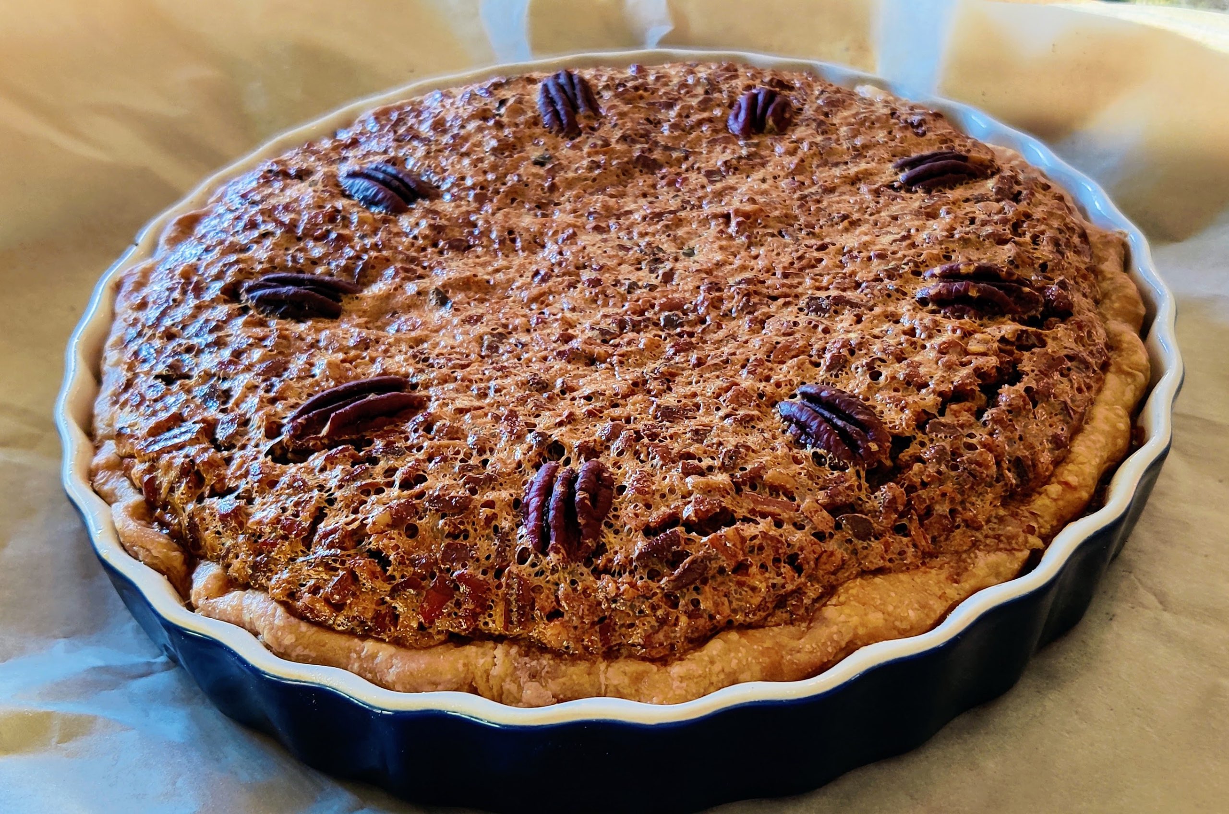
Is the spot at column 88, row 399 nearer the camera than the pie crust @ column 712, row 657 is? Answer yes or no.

No.

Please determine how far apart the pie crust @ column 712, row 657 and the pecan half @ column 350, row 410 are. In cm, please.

About 10.3 cm.

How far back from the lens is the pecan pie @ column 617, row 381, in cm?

About 33.5 cm.

